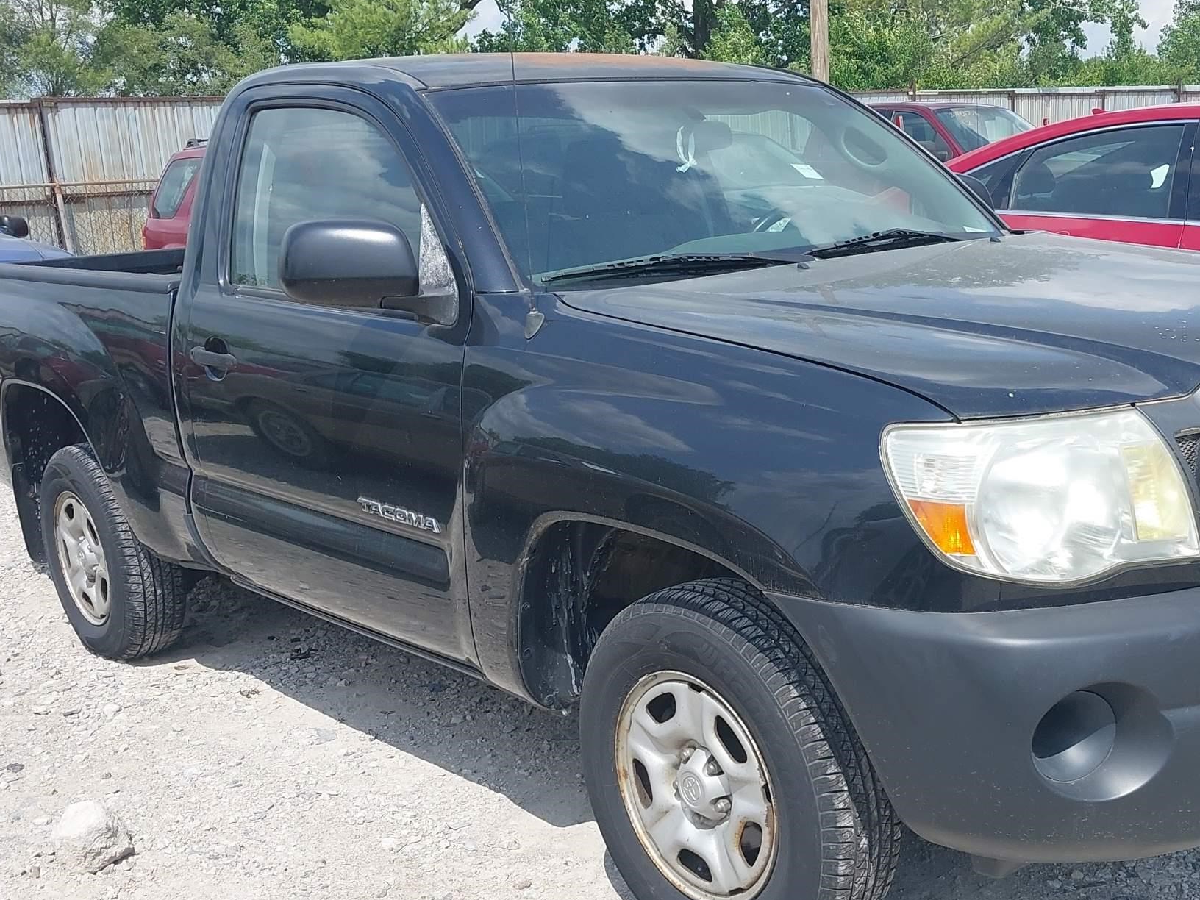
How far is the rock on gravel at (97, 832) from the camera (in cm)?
390.8
